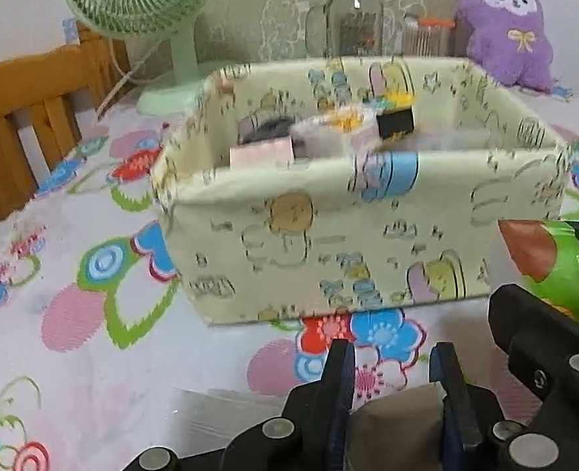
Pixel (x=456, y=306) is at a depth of 215 mm.
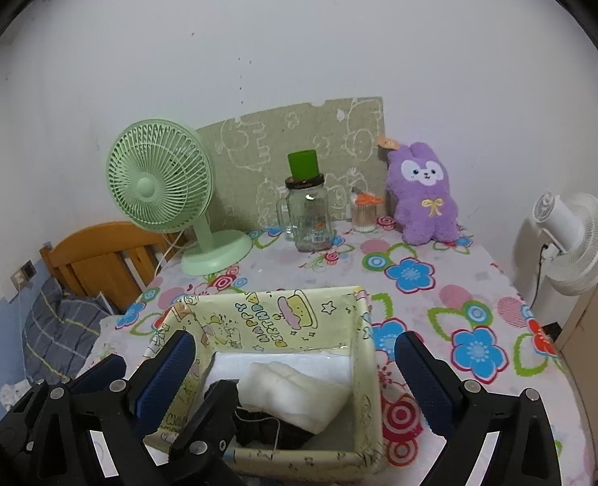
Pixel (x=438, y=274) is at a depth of 352 mm.
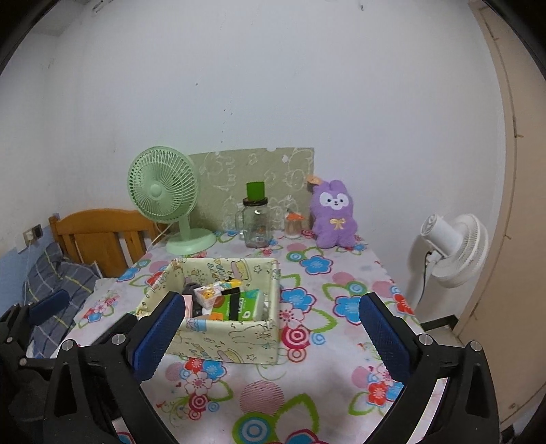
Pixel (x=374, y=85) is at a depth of 524 mm.
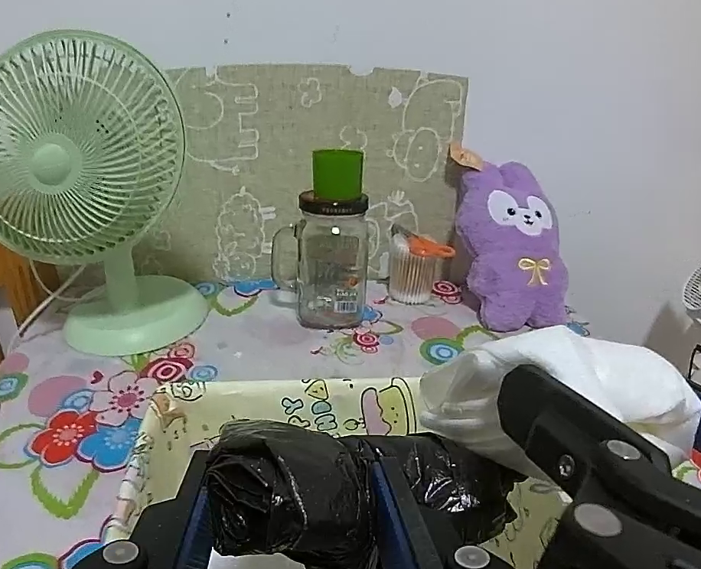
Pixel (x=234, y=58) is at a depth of 516 mm.
